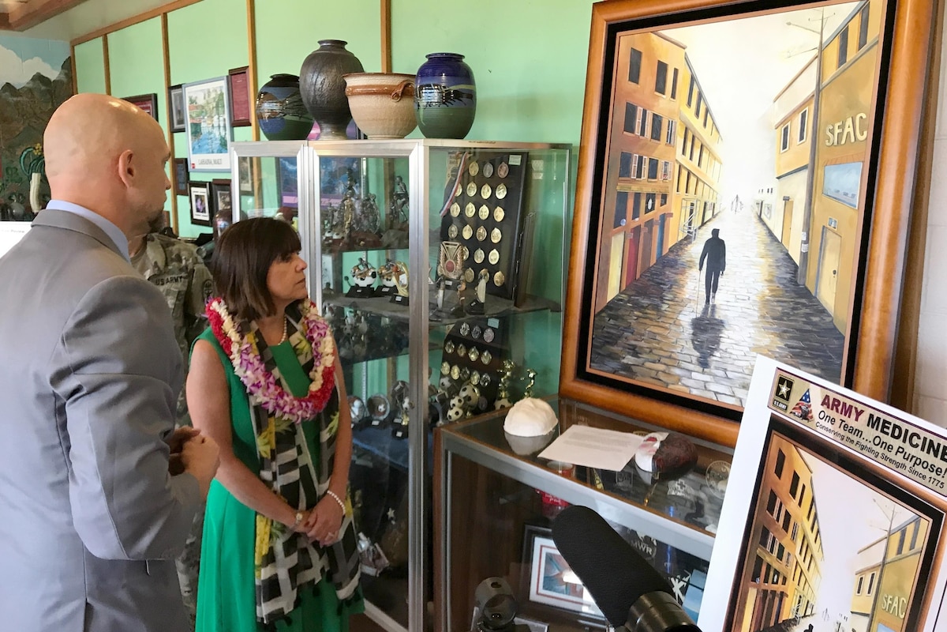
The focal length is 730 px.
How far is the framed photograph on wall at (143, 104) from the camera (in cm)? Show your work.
Edges: (122, 97), (158, 120)
True size ~ 24.8 cm
Size in the image = sqrt((158 - 122)**2 + (120 - 97)**2) = 43 px
Depth = focal length * true size / size in the image = 730 * 24.8 / 43 = 421.0 cm
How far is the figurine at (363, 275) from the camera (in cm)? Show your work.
Edges: (364, 257), (355, 297)
True size ~ 12.7 cm
Size in the image = sqrt((364 - 355)**2 + (297 - 257)**2) = 41 px
Depth = focal length * true size / size in the image = 730 * 12.7 / 41 = 226.1 cm
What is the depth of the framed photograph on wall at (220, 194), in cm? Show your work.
Edges: (214, 179), (216, 213)
True size ~ 17.8 cm
Size in the image = sqrt((216 - 214)**2 + (213 - 179)**2) = 34 px
Depth = focal length * true size / size in the image = 730 * 17.8 / 34 = 382.2 cm
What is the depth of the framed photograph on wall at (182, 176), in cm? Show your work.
Edges: (180, 157), (183, 195)
True size ~ 21.3 cm
Size in the image = sqrt((183 - 180)**2 + (195 - 157)**2) = 38 px
Depth = focal length * true size / size in the image = 730 * 21.3 / 38 = 409.2 cm
